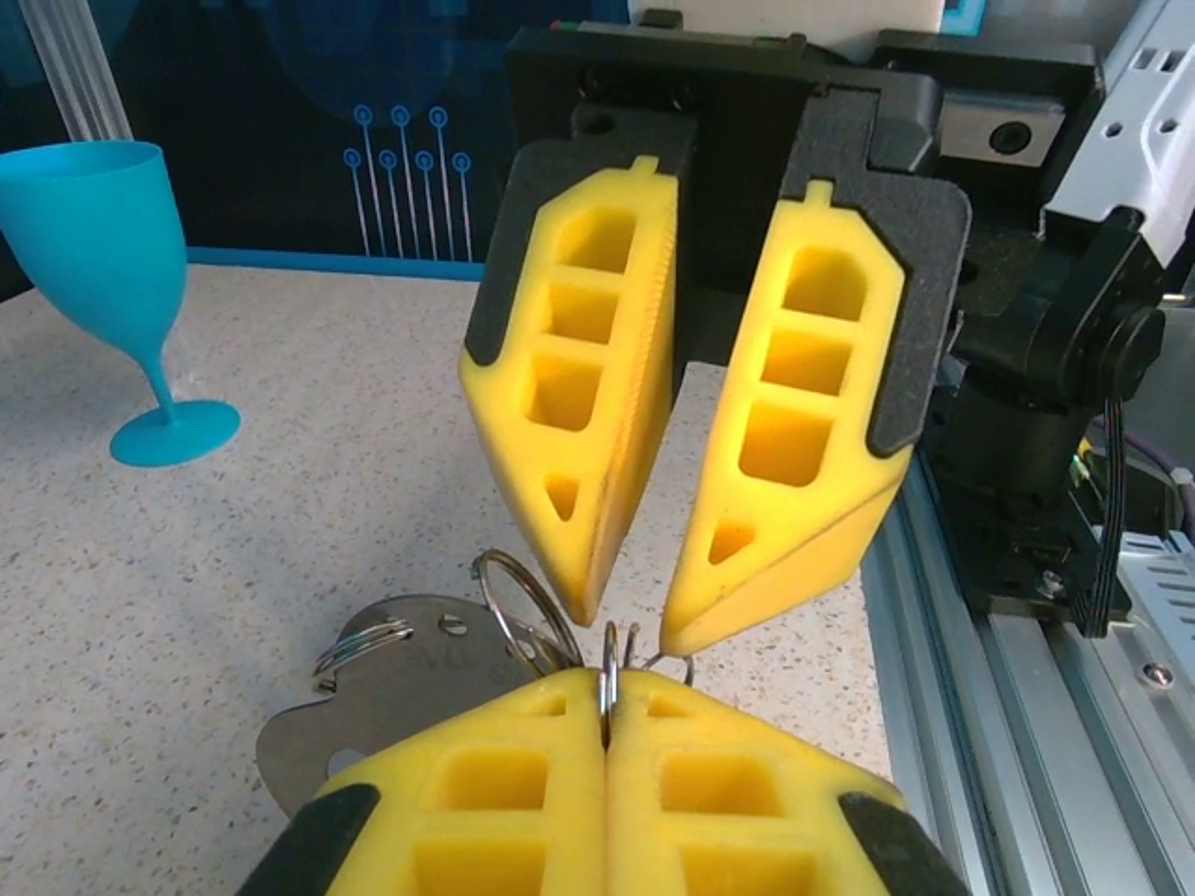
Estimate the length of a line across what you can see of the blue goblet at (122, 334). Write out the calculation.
Real size ≈ 18.2 cm
Opposite edges: (67, 143), (161, 466)
Size in pixels = sqrt((161 - 67)^2 + (466 - 143)^2) = 336 px
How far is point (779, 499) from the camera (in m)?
0.092
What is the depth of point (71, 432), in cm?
45.9
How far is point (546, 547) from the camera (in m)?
0.097
